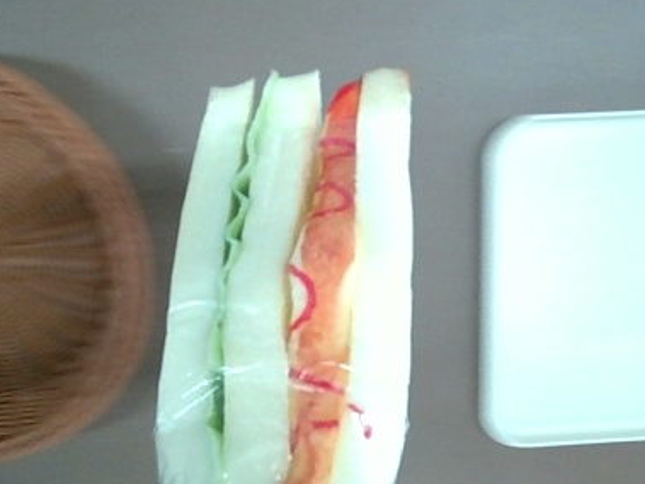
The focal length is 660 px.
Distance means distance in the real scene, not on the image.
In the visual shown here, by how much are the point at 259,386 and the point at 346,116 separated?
7.3 cm

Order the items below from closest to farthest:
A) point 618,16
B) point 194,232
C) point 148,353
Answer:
point 194,232 < point 618,16 < point 148,353

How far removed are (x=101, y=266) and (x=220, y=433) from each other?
1.276 ft

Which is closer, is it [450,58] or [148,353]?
[450,58]

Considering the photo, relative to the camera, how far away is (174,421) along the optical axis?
5.19 inches

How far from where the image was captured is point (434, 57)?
0.470 metres

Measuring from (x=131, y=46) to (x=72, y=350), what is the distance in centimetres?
22.8

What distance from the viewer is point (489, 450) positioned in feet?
1.767

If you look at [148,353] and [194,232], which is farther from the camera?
[148,353]

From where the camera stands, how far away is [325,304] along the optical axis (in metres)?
0.135

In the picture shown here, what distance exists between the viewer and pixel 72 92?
0.474 meters

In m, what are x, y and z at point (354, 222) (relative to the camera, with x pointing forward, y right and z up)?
(0.146, 0.007, 0.004)

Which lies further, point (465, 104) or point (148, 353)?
point (148, 353)

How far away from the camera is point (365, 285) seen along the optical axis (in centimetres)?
13.8

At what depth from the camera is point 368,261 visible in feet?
0.463

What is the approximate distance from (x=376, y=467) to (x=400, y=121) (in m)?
0.084

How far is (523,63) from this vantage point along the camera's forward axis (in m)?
0.470

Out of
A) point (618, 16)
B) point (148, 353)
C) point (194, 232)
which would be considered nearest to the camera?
point (194, 232)

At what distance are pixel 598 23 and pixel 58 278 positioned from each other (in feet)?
1.408

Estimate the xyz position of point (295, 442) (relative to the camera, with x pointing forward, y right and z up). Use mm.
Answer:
(123, -5, -38)

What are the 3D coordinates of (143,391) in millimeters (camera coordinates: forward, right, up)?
(525, -143, -120)

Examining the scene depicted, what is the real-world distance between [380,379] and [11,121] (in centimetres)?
42.1

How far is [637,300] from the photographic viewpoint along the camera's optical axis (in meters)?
0.504
